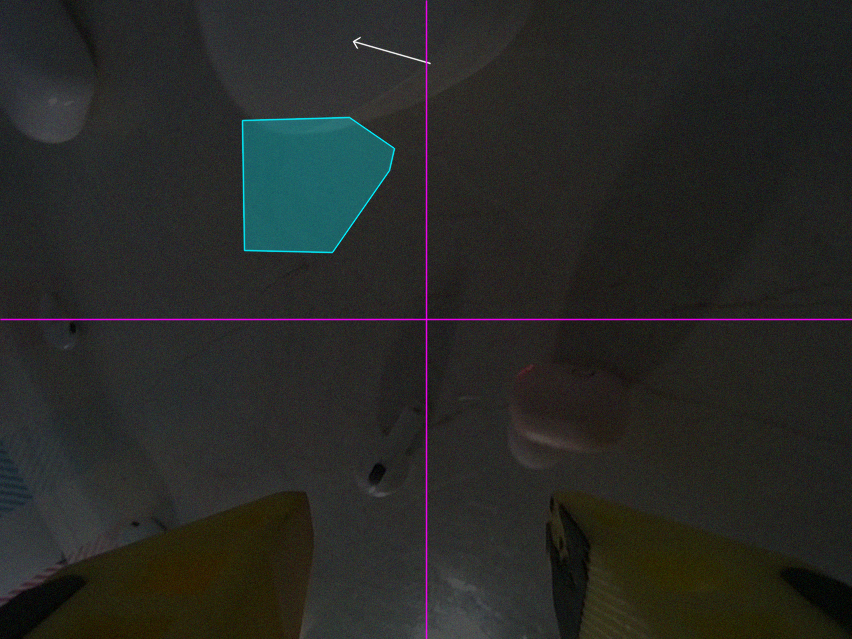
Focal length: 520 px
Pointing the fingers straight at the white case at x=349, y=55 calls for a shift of 12 millimeters left and 74 millimeters up.
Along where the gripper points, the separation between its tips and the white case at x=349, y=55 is 15 millimeters.
